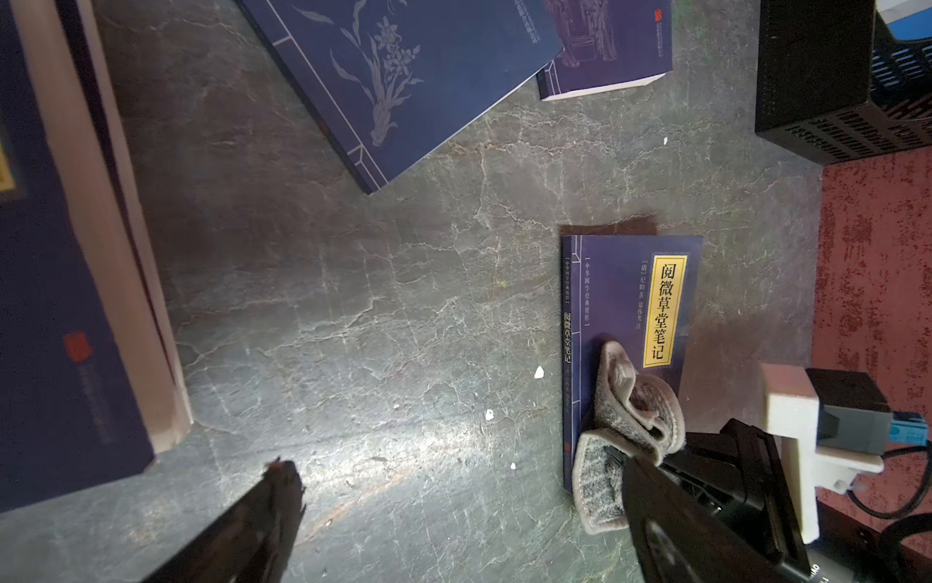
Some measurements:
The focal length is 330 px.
- gripper tip distance to the grey fluffy cloth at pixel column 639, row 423: 6.8in
- gripper tip distance to the small dark blue book at pixel column 616, row 53: 11.6in
